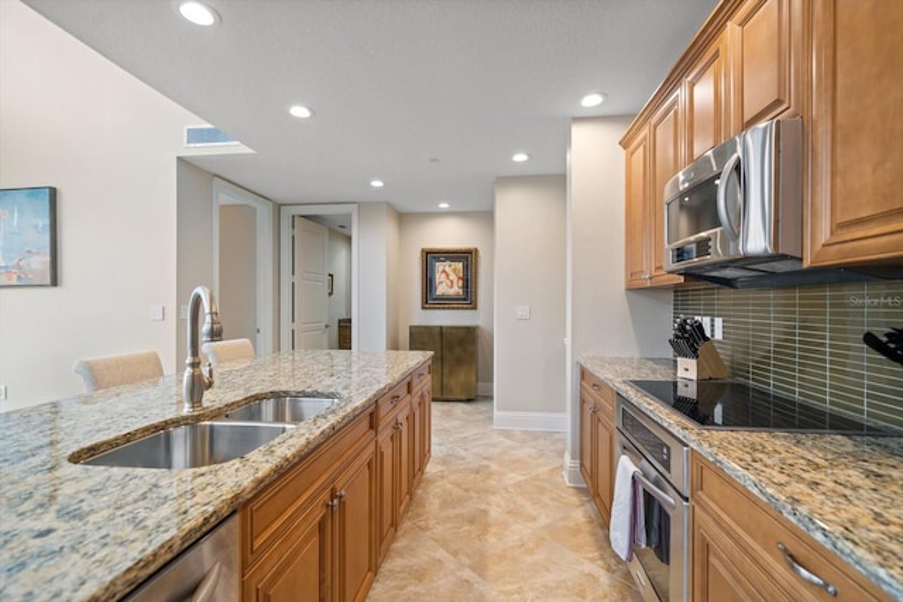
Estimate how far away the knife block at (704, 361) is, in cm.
187.7
